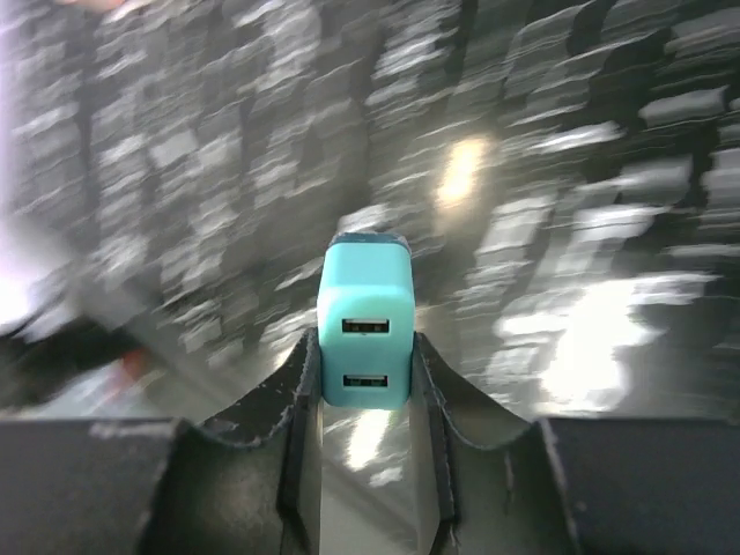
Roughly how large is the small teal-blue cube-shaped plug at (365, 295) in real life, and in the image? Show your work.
True span ≈ 5.2 cm
Edges: (365, 234), (365, 408)
Span in pixels = 408 − 234 = 174 px
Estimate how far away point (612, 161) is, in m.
0.234
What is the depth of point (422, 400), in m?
0.093
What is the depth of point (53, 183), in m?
0.541
